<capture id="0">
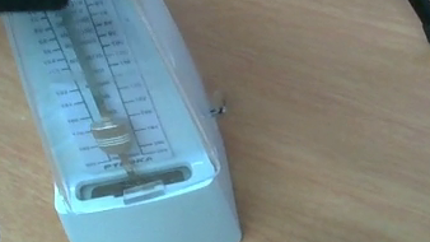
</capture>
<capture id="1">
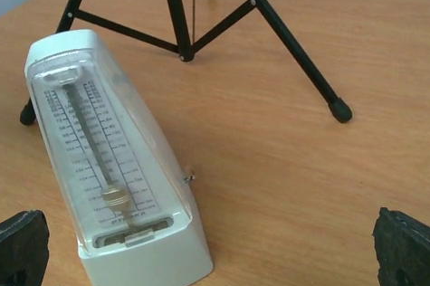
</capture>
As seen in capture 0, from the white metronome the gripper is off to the right.
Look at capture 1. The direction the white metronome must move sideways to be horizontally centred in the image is right.
